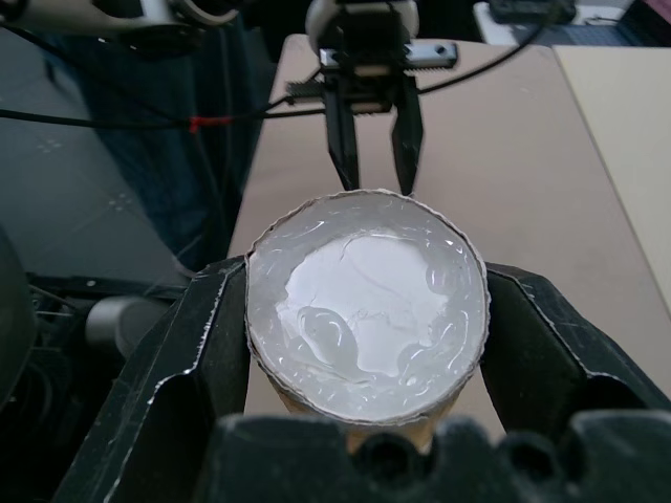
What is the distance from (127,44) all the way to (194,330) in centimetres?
36.2

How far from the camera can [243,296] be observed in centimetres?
9.4

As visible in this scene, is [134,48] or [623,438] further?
[134,48]

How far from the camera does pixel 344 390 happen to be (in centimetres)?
8.3

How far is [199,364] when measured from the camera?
60 millimetres

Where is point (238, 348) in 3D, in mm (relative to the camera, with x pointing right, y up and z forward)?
(-19, -20, 86)

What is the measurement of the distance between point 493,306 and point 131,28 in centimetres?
35.5

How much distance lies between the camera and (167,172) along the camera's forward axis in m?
0.81

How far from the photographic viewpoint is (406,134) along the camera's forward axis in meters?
0.25

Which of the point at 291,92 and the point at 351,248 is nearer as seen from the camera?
the point at 351,248

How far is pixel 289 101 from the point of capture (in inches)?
11.12

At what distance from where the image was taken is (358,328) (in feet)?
0.30

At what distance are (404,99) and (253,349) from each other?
209 millimetres

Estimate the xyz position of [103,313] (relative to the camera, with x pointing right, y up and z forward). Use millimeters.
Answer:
(-240, -66, 436)

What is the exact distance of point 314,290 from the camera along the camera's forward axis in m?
0.10

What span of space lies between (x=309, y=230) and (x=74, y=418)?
1.198 ft

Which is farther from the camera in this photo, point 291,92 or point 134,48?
point 134,48

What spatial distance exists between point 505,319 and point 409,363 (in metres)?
0.02

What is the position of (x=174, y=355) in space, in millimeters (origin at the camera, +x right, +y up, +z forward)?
(-23, -16, 62)

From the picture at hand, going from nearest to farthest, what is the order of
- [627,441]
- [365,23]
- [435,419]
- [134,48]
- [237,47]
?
[627,441]
[435,419]
[365,23]
[134,48]
[237,47]

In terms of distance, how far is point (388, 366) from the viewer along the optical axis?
0.282 ft

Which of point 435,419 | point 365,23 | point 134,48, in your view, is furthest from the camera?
point 134,48
